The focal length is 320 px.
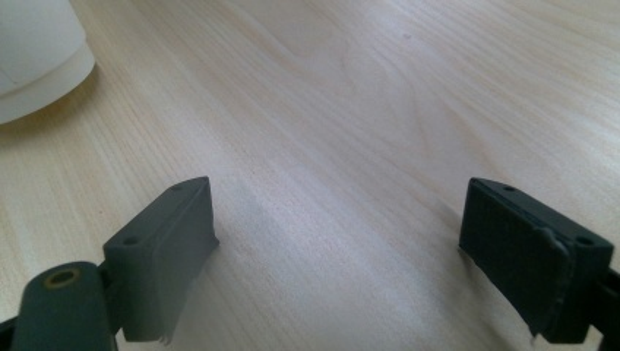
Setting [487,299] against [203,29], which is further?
[203,29]

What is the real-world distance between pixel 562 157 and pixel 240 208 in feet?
0.39

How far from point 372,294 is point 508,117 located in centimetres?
9.0

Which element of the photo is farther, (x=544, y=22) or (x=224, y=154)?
(x=544, y=22)

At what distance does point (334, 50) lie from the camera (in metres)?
0.15

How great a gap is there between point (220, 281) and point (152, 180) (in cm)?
4.6

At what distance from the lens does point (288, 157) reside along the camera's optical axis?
119mm

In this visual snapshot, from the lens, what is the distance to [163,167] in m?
0.12

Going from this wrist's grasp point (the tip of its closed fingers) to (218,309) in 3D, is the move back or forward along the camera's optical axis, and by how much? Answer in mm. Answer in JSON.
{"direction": "back", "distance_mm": 18}

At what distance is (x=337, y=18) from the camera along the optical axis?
0.16 meters

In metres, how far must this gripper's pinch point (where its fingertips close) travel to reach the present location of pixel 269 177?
0.02

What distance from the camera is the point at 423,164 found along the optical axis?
117 millimetres

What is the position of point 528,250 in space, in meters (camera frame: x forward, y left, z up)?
(0.066, -0.046, -0.016)

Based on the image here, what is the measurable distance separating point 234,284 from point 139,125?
0.08 m

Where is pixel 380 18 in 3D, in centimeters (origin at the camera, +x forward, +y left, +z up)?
(15.6, -3.5, 7.7)

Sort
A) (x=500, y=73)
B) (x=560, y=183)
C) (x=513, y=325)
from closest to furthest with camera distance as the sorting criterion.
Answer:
(x=513, y=325) < (x=560, y=183) < (x=500, y=73)

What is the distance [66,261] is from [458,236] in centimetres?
12.7

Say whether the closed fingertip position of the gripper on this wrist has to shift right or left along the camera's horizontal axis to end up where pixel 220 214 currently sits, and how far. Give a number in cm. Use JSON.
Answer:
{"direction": "left", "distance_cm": 3.9}

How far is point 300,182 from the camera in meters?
0.11

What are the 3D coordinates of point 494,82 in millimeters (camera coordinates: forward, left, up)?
(136, -80, 40)

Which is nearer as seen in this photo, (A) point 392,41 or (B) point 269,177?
(B) point 269,177

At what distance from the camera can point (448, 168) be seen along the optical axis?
11.6 cm

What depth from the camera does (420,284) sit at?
9.7cm

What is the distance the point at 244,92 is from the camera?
0.439ft

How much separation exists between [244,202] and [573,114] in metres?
0.13

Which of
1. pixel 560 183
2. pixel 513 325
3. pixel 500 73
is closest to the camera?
pixel 513 325

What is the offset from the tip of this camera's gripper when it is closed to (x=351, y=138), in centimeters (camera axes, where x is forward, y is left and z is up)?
(1.0, -0.7, 2.1)
